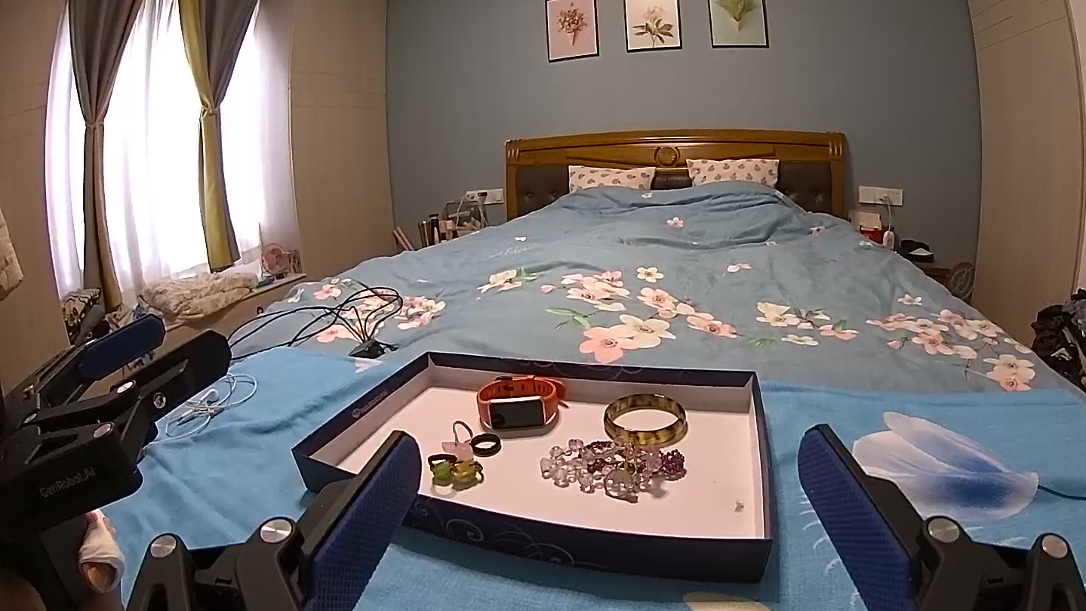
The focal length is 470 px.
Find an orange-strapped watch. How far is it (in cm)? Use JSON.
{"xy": [513, 401], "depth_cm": 33.6}
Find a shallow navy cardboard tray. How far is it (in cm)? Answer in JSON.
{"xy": [727, 561], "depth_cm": 18.9}
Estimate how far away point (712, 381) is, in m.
0.36
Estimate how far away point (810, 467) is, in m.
0.10
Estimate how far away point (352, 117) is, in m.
2.38
